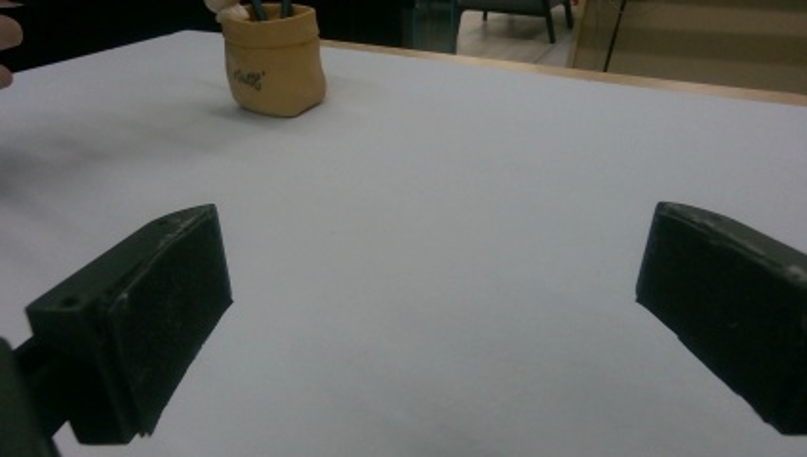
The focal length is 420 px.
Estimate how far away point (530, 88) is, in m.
0.392
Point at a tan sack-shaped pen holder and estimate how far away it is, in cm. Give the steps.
Pixel: (276, 77)
Edges: (228, 65), (318, 55)
Apparent size = sqrt((318 - 228)^2 + (65 - 55)^2) = 91 px
True size ≈ 7.5 cm
Depth = focal length * true size / apparent size = 420 * 7.5 / 91 = 34.6 cm
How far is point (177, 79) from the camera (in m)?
0.453
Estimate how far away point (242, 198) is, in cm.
25.8
